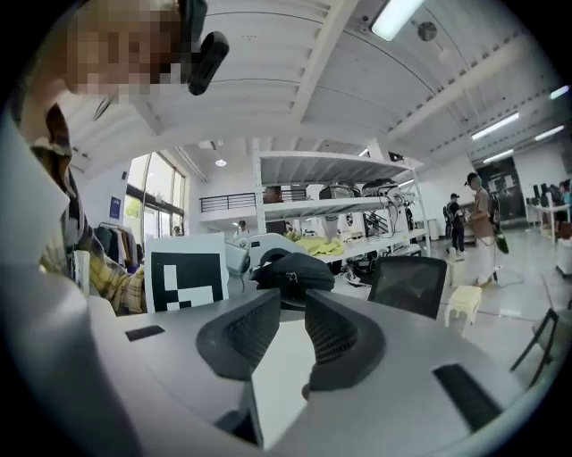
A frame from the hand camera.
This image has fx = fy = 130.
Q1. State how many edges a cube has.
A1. A cube has twelve edges.

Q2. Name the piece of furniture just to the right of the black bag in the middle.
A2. A black mesh-backed chair

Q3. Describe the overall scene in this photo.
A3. This is a wide fisheye view of a bright, white workshop-like room with shelving, tall windows and strip lights on the ceiling. A gripper with two dark fingers is in the foreground, and someone in a plaid shirt is close by on the left. Other people are standing farther back on the right.

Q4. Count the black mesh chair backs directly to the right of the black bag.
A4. There is one black mesh chair back there.

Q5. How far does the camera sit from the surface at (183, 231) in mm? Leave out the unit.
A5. 4386

